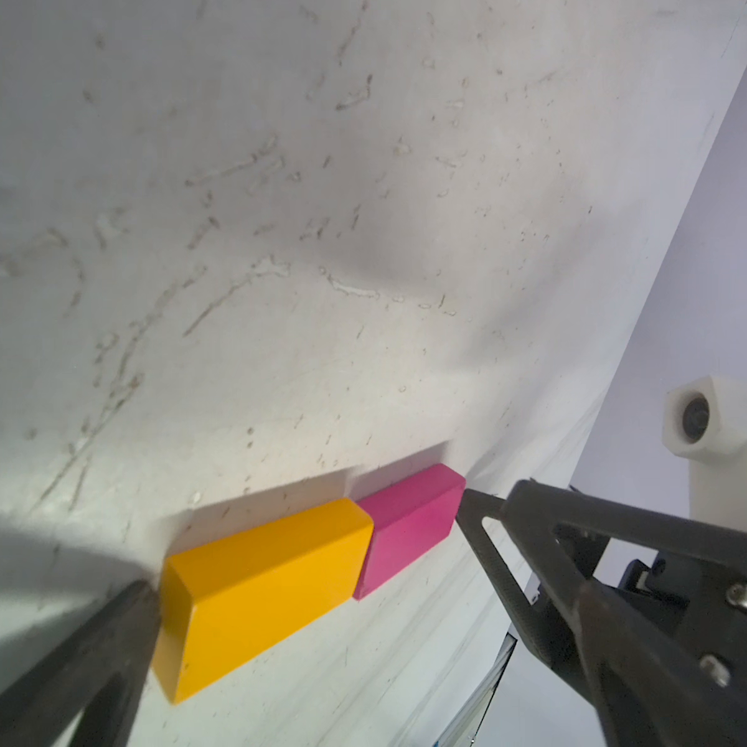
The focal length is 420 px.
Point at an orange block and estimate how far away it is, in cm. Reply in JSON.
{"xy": [250, 587], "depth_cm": 10.0}
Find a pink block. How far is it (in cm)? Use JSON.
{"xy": [411, 509], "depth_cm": 15.2}
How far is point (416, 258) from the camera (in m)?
0.125
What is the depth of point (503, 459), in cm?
25.8
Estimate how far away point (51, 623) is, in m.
0.083
